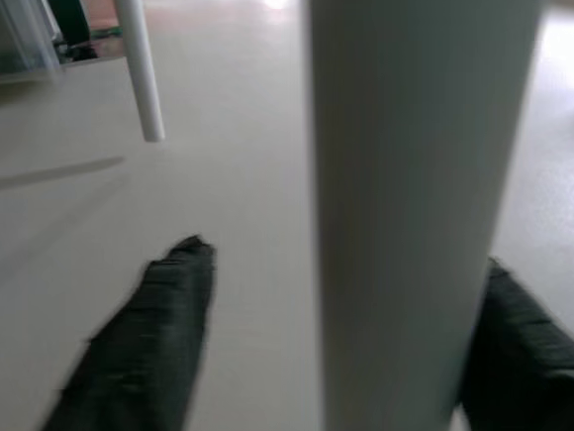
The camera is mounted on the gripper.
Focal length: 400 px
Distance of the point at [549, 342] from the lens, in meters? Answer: 0.063 m
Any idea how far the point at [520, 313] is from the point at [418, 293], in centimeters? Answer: 1.8 cm
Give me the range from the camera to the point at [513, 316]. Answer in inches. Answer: 2.6 in
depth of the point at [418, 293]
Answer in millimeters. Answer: 64 mm
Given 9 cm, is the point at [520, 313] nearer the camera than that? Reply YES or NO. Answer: YES
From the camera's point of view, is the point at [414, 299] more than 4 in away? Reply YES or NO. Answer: NO
